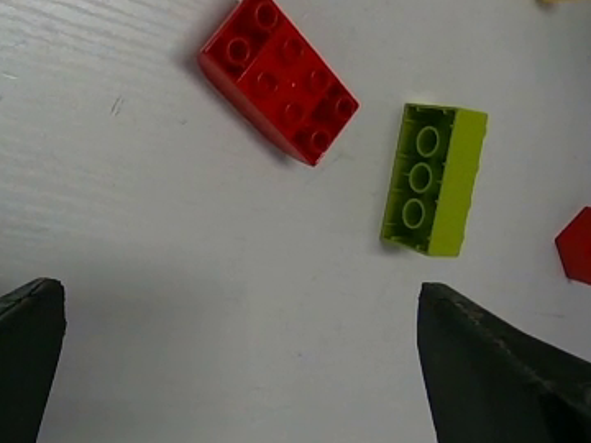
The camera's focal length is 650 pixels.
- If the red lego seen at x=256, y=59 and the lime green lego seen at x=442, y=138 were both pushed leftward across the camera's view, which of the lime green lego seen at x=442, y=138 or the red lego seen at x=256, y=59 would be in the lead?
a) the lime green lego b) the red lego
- b
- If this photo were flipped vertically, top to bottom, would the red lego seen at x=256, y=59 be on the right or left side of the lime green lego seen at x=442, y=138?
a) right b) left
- b
